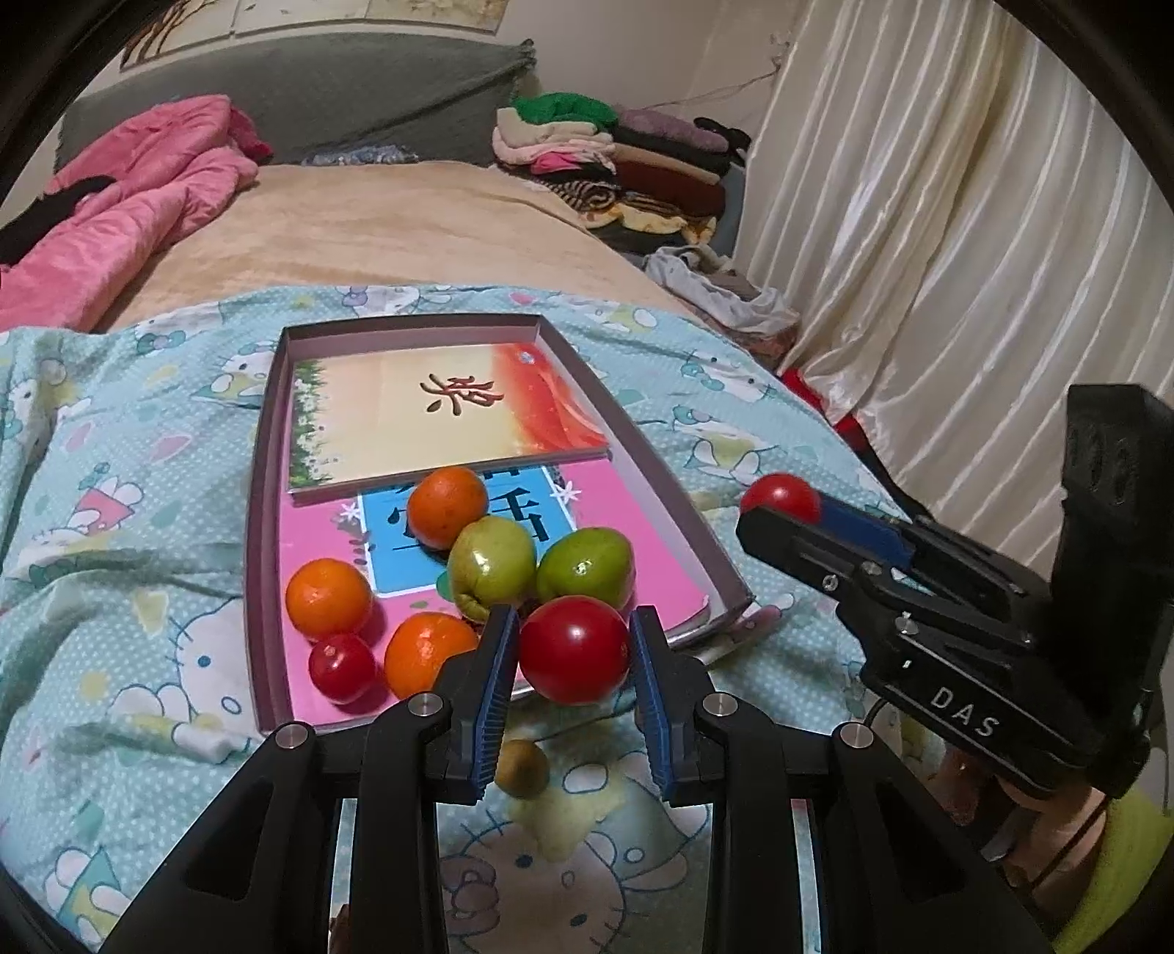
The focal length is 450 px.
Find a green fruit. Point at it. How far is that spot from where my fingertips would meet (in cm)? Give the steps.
Where the fingertips would meet: pixel (577, 621), depth ≈ 13.1 cm
Green fruit: pixel (491, 558), depth ≈ 18.5 cm
Forward = object depth - fingertip depth = 18.5 - 13.1 = 5.4 cm
Right of the fingertips ≈ -3.6 cm
Down from the fingertips ≈ -1.2 cm
Distance = √(forward² + right² + down²) = √(5.4² + (-3.6)² + (-1.2)²) = 6.6 cm
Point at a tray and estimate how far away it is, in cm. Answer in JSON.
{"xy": [650, 481], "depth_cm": 27.7}
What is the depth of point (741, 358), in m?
0.514
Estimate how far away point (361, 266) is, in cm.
45.3
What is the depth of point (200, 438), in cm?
21.2
